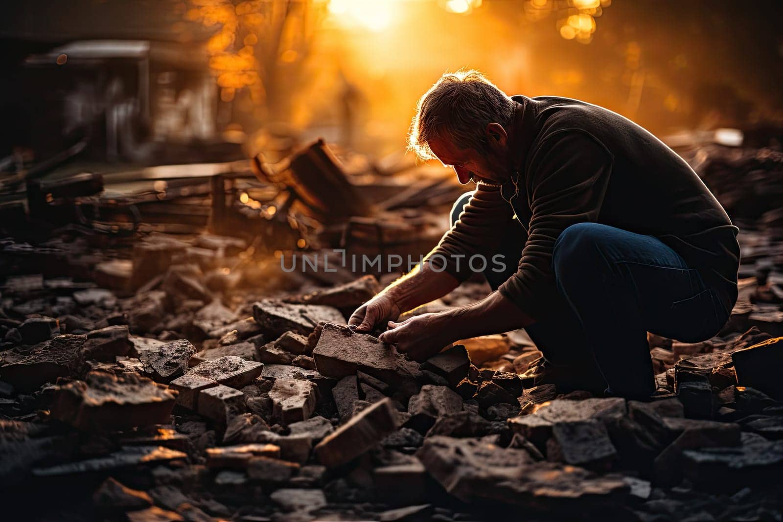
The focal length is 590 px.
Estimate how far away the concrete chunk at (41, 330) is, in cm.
351.6
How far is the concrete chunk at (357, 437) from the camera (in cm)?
208.2
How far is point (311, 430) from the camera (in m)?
2.33
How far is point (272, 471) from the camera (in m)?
2.08
